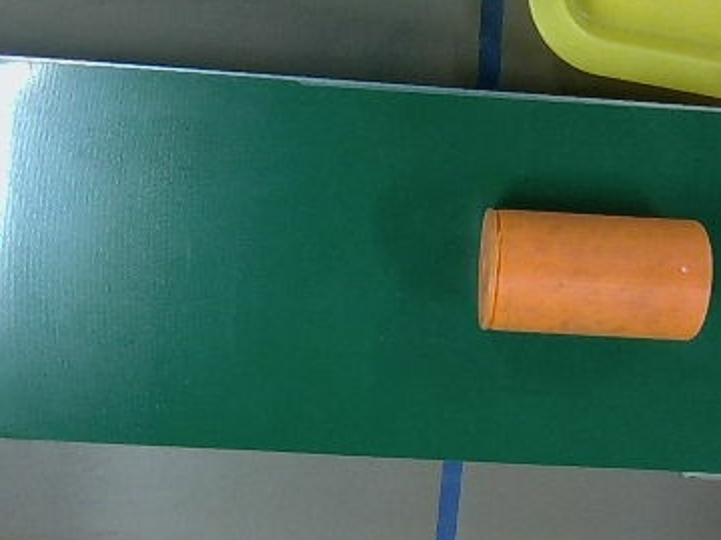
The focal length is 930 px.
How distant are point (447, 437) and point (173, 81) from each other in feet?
0.573

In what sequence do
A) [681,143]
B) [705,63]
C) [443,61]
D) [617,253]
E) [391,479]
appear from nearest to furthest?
[617,253]
[681,143]
[705,63]
[443,61]
[391,479]

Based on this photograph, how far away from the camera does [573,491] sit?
45.3 centimetres

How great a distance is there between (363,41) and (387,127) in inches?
3.06

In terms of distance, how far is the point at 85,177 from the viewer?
36.7 centimetres

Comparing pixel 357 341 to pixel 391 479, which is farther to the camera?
pixel 391 479

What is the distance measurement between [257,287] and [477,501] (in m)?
0.169

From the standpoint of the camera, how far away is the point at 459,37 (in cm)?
41.8

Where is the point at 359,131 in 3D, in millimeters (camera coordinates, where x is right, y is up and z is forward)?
(0, 53, 359)

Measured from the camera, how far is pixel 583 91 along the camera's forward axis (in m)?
0.420

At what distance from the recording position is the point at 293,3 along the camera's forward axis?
41.8 cm

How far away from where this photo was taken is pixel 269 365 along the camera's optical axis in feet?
1.229

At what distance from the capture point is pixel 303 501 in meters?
0.458

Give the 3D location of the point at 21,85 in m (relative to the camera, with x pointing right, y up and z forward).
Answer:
(-0.126, 0.068, 0.362)

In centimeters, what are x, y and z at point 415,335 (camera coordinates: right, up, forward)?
(2.2, -2.6, 37.1)

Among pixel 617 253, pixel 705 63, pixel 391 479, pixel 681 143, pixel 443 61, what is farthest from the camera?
pixel 391 479

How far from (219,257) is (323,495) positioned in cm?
15.1

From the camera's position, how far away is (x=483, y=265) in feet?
1.152

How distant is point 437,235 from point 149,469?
0.644ft

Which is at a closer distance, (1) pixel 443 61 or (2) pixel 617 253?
(2) pixel 617 253

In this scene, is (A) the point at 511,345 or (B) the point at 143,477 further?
(B) the point at 143,477

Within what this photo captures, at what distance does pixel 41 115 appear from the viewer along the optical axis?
0.364m

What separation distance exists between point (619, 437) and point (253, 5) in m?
0.243
